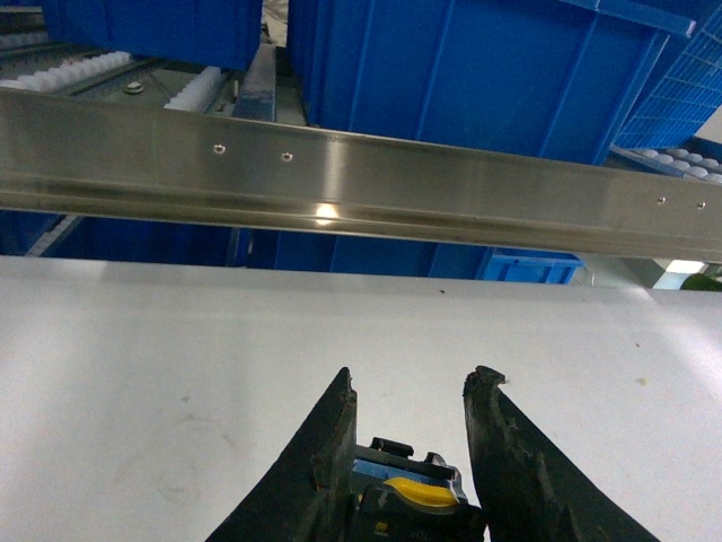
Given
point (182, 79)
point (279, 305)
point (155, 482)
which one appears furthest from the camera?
point (182, 79)

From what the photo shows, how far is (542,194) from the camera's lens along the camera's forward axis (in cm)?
45.4

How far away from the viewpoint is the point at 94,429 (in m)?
0.33

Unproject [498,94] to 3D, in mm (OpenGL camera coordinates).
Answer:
(122, 173, -416)

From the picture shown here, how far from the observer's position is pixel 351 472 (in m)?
0.08

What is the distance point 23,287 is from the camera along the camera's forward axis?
42.1 centimetres

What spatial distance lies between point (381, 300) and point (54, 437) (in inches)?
12.46

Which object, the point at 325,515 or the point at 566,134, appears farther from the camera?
the point at 566,134

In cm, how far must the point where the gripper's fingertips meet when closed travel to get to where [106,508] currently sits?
29.1

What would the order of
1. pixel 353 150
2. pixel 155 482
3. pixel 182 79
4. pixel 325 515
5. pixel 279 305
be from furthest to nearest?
1. pixel 182 79
2. pixel 279 305
3. pixel 353 150
4. pixel 155 482
5. pixel 325 515

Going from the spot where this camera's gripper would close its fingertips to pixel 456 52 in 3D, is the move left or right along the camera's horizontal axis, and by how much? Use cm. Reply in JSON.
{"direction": "right", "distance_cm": 6.8}

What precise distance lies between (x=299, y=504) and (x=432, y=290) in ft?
1.58

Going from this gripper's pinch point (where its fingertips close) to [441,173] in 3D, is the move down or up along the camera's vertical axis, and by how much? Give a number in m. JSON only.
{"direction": "up", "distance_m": 0.122}

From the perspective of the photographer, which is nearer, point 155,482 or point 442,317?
point 155,482

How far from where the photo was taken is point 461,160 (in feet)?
1.35

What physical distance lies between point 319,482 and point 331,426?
12 mm

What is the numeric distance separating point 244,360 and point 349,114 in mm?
239

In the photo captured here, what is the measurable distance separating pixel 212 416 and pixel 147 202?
0.19 metres

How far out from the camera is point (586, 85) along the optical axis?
16.78 inches

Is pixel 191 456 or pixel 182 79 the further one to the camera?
pixel 182 79

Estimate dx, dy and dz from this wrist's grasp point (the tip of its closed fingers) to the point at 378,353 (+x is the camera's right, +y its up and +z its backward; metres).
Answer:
(0.002, -0.050, -0.344)

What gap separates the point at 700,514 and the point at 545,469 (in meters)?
0.44

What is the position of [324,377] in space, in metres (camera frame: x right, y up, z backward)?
(-0.039, -0.089, -0.409)

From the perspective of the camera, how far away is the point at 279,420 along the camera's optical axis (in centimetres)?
36.6

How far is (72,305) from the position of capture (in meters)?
0.41

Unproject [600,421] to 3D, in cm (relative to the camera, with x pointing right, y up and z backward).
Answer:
(23.0, -14.0, -44.0)

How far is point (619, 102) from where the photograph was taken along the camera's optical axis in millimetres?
441
